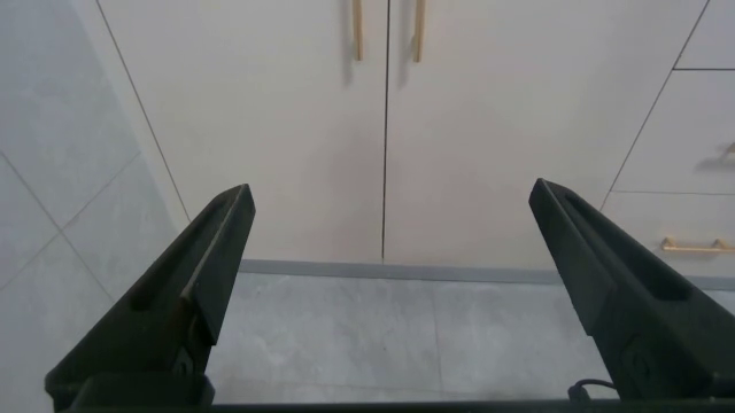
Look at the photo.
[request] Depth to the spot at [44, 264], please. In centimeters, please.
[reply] Roughly 49.8 cm
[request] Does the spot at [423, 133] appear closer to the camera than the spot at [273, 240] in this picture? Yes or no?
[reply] Yes
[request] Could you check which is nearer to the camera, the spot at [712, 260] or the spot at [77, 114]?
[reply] The spot at [77, 114]
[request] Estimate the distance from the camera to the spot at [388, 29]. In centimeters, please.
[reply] Roughly 53.7 cm
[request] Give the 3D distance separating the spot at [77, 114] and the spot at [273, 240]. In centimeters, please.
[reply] Roughly 42.8 cm
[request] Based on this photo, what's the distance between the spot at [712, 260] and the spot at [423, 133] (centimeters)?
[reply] Roughly 77.2 cm
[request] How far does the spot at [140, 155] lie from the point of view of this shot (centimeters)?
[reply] Roughly 69.0 cm
